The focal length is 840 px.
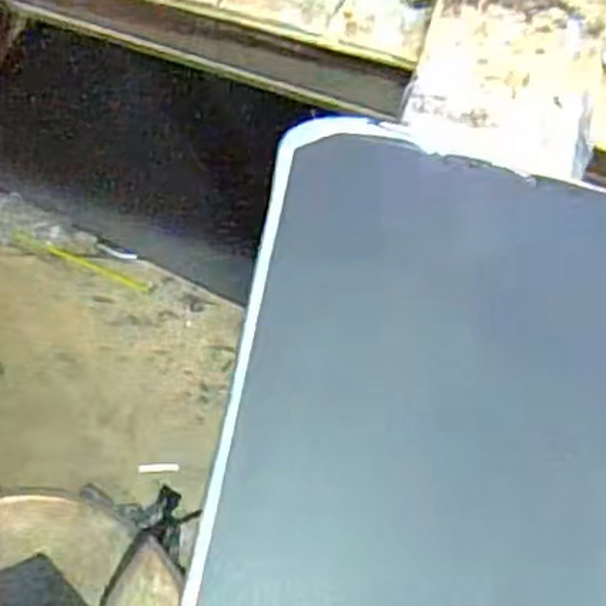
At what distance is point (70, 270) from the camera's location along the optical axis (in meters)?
1.388

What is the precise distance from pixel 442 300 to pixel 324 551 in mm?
152

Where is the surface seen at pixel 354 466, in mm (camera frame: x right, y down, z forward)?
(26, 83, 439)

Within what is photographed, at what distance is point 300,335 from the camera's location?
0.469 m

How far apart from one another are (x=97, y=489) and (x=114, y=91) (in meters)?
0.682

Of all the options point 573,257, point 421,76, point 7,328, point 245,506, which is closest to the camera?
point 245,506

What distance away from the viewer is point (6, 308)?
4.463ft

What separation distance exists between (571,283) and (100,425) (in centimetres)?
95.5

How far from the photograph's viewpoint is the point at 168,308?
1364 mm

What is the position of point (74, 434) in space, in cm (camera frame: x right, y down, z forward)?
(-35.3, 20.2, 129.4)

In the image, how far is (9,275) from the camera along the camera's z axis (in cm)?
137.4

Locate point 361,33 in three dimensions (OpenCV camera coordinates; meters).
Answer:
(0.044, -0.202, 0.626)

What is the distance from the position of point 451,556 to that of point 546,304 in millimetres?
151

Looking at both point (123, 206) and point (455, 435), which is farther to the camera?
point (123, 206)

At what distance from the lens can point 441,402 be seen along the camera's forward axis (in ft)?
1.498

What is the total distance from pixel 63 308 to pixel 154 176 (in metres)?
0.276

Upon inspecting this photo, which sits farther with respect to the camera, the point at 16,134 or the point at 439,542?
the point at 16,134

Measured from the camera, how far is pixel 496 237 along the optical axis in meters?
0.500

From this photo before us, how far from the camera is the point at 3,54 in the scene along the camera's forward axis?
4.881ft

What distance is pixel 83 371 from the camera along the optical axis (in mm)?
1327

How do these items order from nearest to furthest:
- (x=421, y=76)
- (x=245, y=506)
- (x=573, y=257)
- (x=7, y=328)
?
(x=245, y=506) < (x=573, y=257) < (x=421, y=76) < (x=7, y=328)

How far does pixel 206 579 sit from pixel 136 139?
1139mm

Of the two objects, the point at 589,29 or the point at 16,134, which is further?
the point at 16,134
